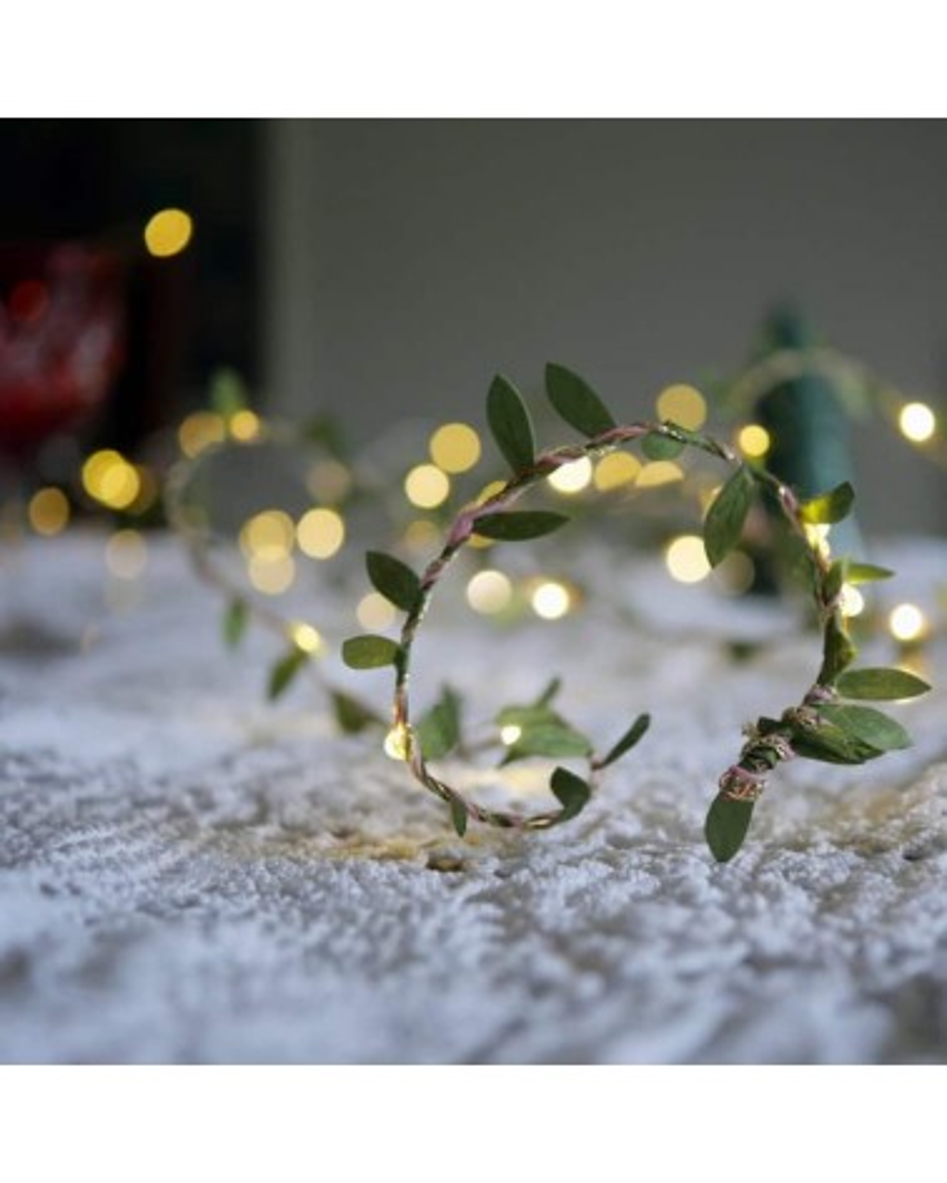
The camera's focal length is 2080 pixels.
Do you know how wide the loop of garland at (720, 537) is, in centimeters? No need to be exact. 12 centimeters wide.
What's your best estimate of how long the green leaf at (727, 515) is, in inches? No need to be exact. close to 1 inch
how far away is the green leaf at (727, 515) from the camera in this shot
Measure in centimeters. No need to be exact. 44 centimeters or so.
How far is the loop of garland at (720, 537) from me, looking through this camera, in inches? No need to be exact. That's 17 inches.
